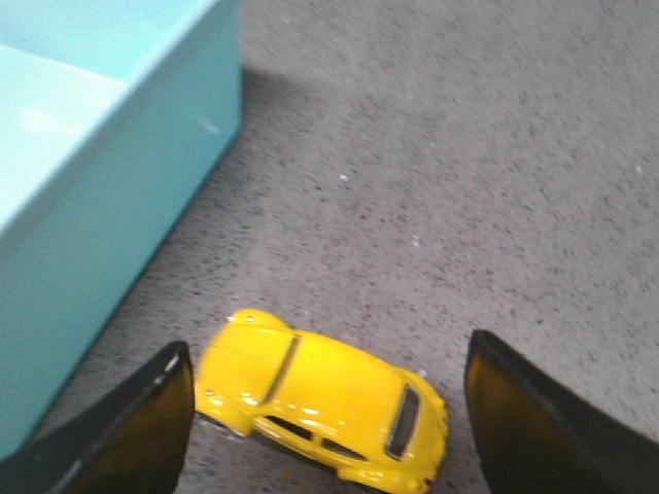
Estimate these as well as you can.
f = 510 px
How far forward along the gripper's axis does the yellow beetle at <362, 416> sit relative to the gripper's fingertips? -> 4.9 cm from the fingertips.
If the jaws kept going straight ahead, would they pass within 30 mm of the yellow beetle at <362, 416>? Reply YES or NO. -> NO
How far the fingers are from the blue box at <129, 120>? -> The blue box at <129, 120> is 12.2 cm away.
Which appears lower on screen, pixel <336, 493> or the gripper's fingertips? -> In the photo, pixel <336, 493> appears lower than the gripper's fingertips.
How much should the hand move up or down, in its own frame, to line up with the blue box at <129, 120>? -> Shift 4.5 cm up.
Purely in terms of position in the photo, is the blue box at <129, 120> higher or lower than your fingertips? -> The blue box at <129, 120> is higher in the photo.
